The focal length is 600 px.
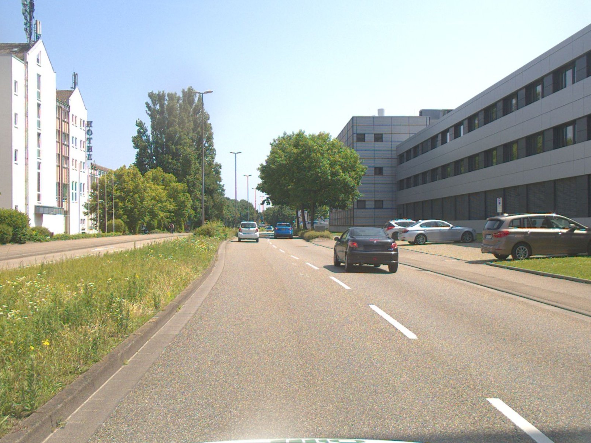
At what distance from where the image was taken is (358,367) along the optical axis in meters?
6.58

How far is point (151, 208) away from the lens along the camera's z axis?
77.4m

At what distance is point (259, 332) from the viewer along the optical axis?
8251 mm

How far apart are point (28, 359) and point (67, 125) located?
79721 millimetres

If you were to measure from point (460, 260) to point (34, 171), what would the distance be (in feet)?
162

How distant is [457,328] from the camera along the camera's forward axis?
29.3 ft

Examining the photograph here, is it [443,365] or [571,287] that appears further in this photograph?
[571,287]

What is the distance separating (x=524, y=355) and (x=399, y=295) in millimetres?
5596

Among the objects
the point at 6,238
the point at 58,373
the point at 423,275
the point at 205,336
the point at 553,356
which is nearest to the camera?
the point at 58,373

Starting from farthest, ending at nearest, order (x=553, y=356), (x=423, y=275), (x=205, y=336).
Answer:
(x=423, y=275) > (x=205, y=336) > (x=553, y=356)

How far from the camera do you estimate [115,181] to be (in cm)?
7504

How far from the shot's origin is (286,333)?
8.30 meters

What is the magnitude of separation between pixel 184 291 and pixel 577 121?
29.4 meters

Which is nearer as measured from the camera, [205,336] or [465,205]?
[205,336]

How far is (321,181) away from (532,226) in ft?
136

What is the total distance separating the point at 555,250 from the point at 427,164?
147 ft

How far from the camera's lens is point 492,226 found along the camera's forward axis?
879 inches

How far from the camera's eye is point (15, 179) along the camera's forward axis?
5550 centimetres

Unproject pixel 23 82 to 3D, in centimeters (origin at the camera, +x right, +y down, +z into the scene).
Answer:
(-2637, -1280, 5721)

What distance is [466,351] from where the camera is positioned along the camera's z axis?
7330 mm

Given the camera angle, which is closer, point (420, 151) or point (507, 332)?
point (507, 332)

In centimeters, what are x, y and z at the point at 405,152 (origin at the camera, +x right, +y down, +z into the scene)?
(1406, -849, 7672)

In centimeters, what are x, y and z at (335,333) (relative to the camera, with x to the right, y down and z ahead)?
(56, 150, 841)
